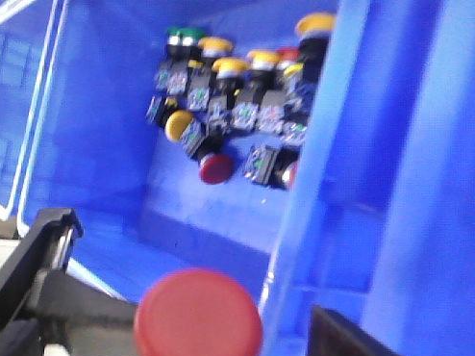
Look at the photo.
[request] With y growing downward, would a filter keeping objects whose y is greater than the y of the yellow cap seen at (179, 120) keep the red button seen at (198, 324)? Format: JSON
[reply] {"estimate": "yes"}
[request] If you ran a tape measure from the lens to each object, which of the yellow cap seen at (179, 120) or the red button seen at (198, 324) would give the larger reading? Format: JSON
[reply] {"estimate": "the yellow cap"}
